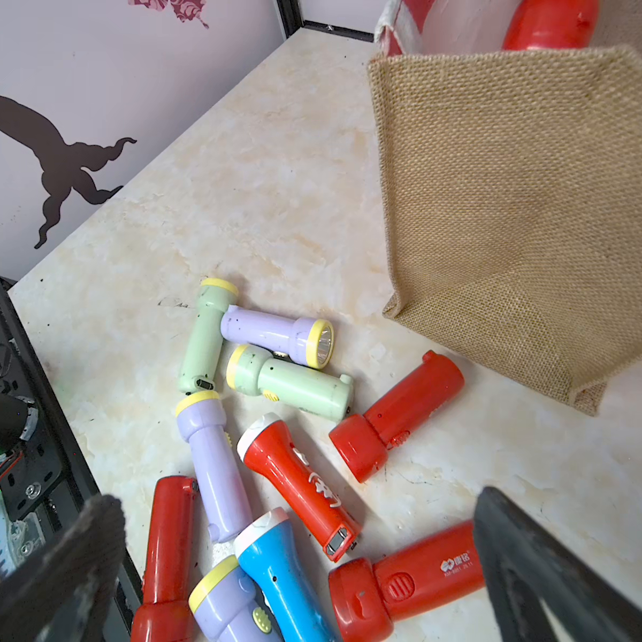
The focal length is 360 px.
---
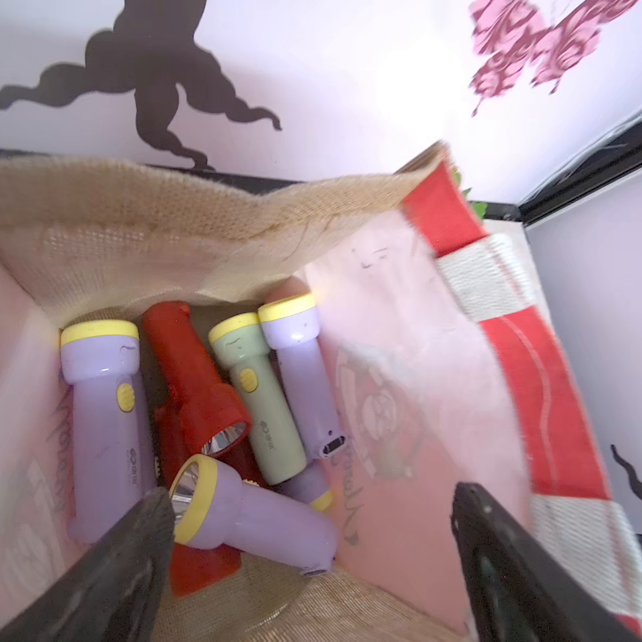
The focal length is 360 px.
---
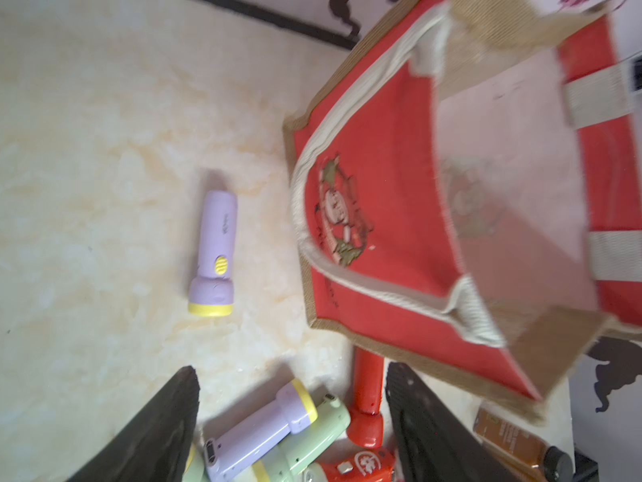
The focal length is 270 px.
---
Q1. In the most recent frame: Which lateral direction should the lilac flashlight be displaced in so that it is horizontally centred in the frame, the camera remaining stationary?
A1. right

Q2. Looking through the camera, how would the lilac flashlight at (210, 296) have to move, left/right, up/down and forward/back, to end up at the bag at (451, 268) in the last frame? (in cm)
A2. 16 right, 5 up, 14 back

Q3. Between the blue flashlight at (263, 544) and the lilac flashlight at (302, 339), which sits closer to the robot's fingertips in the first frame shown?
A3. blue flashlight

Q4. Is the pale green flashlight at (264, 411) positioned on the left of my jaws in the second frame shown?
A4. yes

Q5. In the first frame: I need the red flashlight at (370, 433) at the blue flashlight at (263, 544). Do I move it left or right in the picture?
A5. left

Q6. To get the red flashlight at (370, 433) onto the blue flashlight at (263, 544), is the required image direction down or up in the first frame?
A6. down

